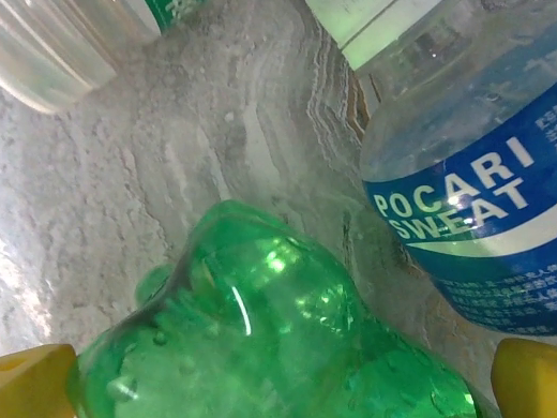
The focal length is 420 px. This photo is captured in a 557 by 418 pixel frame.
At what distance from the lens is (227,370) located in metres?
0.078

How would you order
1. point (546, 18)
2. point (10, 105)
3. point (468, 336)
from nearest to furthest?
1. point (546, 18)
2. point (10, 105)
3. point (468, 336)

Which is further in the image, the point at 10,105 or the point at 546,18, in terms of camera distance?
the point at 10,105

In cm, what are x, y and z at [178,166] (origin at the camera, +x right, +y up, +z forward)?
(-2.8, 1.2, 11.8)

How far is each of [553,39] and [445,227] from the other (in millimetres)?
39

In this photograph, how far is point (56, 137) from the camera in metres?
0.112

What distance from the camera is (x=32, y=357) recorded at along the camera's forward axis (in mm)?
83

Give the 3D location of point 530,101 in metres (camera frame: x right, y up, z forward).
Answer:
(0.043, 0.018, 0.070)

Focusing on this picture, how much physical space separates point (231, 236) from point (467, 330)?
0.308 feet

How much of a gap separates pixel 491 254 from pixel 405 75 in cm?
4.3

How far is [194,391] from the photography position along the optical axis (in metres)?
0.076

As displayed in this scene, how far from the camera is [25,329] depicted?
114 mm

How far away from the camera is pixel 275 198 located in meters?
0.123

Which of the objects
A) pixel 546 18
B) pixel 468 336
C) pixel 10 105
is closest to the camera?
pixel 546 18

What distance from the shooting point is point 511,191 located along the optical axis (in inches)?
2.85

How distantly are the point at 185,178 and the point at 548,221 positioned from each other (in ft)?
0.287

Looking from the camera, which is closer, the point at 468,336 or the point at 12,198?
the point at 12,198

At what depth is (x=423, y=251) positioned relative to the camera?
91 millimetres

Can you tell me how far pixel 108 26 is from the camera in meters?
0.079

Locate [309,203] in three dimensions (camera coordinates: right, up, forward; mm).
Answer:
(9, 2, 125)

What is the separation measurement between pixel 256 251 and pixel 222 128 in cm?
4.6

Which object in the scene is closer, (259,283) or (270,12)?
(259,283)

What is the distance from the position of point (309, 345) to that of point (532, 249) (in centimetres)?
4.6
